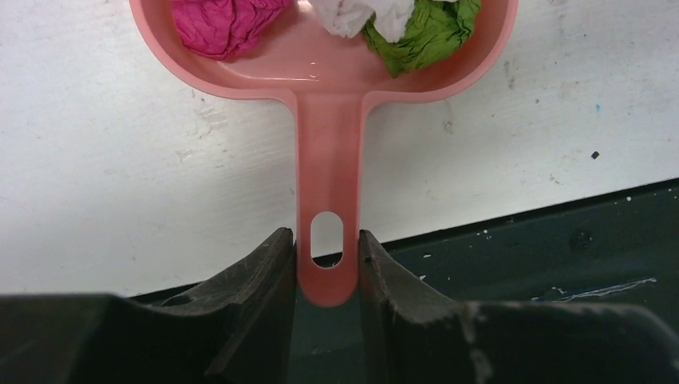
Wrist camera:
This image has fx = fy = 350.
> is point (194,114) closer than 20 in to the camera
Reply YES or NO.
YES
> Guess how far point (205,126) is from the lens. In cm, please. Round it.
17 cm, roughly.
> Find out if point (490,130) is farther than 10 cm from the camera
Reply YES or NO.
YES
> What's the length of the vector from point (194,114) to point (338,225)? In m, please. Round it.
Looks like 0.09 m.
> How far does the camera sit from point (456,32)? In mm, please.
Roughly 132 mm.
